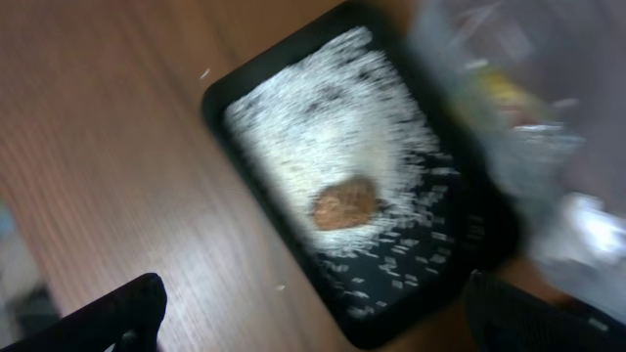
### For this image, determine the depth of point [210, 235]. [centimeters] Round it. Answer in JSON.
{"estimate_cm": 31}

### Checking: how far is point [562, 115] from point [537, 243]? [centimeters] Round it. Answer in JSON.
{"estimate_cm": 13}

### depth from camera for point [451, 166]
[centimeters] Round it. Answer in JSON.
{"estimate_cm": 32}

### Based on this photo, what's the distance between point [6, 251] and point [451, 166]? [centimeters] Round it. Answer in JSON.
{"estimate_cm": 44}

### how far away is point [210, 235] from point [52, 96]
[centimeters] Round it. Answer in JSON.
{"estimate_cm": 20}

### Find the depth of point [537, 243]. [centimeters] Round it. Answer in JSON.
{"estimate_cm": 31}

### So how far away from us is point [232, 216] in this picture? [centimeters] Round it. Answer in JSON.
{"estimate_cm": 31}

